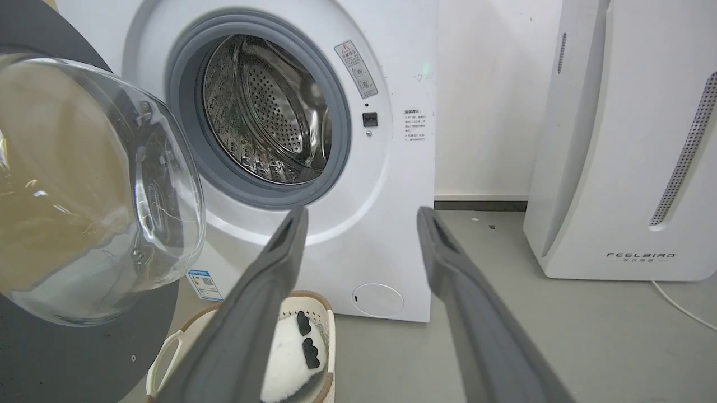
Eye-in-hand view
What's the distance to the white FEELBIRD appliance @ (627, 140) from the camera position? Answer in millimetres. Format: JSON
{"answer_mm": 481}

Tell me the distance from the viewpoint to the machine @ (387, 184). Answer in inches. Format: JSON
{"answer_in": 17.9}

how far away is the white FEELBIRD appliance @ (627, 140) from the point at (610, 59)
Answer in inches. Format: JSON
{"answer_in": 6.1}

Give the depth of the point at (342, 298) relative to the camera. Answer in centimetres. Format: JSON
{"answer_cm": 62.1}

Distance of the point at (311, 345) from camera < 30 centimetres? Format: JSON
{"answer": false}

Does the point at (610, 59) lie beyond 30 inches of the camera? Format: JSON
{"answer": false}

